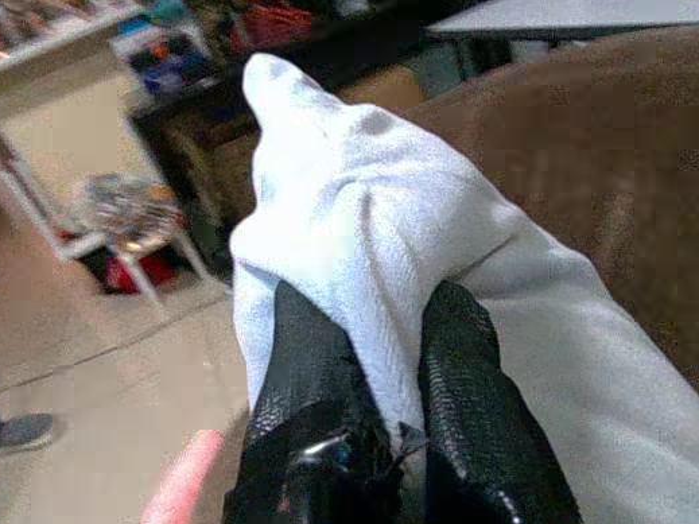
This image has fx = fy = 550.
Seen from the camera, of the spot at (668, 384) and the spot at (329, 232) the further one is the spot at (668, 384).
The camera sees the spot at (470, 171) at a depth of 12.2 centimeters.
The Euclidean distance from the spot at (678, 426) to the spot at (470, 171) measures 6.3 centimeters.
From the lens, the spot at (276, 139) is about 12.8 centimeters away.
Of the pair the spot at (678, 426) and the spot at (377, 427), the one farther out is the spot at (678, 426).
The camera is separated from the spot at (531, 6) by 87.1 centimeters.
